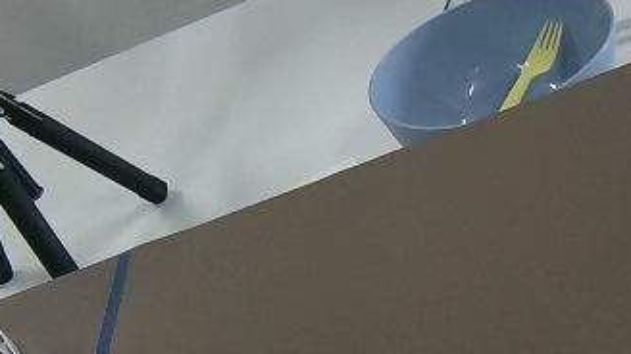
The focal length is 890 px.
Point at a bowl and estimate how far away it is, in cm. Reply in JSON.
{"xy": [447, 79], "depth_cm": 74.4}
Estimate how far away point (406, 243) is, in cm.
53.8
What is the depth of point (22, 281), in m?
0.821
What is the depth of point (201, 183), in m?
0.894
